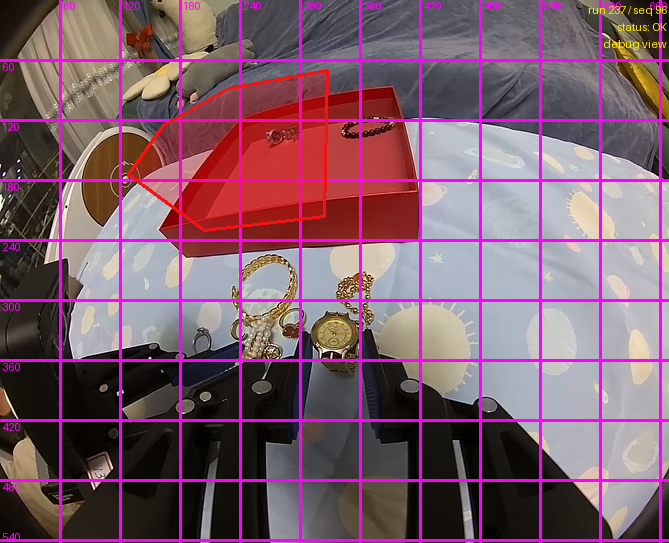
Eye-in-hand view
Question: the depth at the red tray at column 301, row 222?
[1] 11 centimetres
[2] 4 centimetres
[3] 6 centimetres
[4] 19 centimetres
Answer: 4

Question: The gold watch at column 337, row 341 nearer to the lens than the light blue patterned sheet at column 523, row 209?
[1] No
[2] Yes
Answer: 2

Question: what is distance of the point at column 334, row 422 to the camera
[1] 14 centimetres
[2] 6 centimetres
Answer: 1

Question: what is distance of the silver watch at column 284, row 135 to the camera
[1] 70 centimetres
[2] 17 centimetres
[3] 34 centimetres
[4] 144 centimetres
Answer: 3

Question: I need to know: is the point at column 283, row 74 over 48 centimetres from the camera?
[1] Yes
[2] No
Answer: 1

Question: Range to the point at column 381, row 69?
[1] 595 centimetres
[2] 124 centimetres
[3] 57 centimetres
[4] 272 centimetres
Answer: 3

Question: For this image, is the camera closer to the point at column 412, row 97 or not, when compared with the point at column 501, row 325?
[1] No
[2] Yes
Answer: 1

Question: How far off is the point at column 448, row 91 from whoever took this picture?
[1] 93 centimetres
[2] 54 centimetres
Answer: 2

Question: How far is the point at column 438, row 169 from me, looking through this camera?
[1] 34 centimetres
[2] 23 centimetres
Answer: 2

